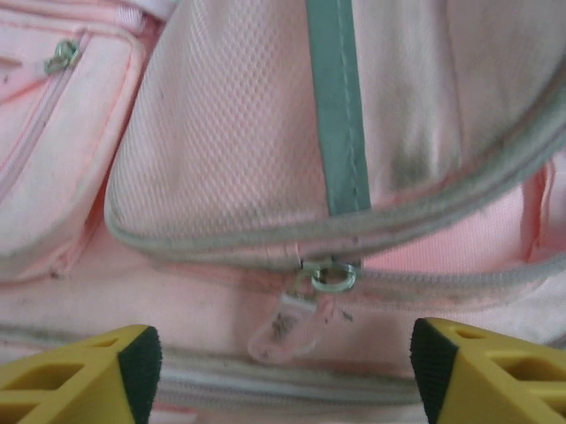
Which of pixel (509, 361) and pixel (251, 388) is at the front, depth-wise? pixel (509, 361)
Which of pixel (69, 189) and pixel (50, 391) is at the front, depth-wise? pixel (50, 391)
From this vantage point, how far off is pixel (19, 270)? 12.5 centimeters
